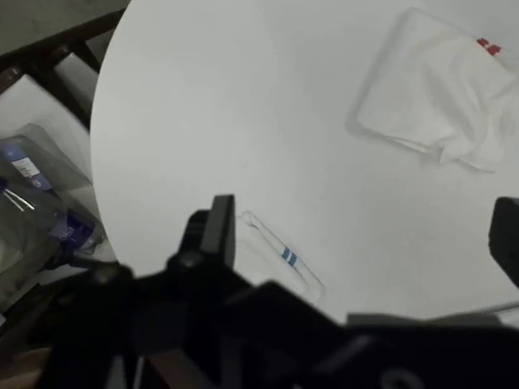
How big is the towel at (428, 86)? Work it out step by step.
Actual size ~ 18.1 cm
Endpoints: (377, 64), (517, 126)
Size in the image = sqrt((517 - 377)**2 + (126 - 64)**2) = 153 px
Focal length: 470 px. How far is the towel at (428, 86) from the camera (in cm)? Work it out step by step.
Distance = focal length * actual size / size in the image = 470 * 18.1 / 153 = 55.6 cm
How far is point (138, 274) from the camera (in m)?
0.798
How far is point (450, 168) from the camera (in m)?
0.597
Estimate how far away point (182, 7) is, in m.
0.584
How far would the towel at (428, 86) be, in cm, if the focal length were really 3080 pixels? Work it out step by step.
Distance = focal length * actual size / size in the image = 3080 * 18.1 / 153 = 364.4 cm
